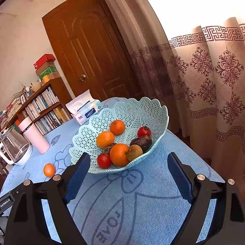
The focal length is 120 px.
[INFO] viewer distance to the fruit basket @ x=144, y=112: 0.28 metres
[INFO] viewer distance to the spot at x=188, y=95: 0.53 metres
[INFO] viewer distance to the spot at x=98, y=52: 1.10 metres
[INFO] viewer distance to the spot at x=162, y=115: 0.22 metres
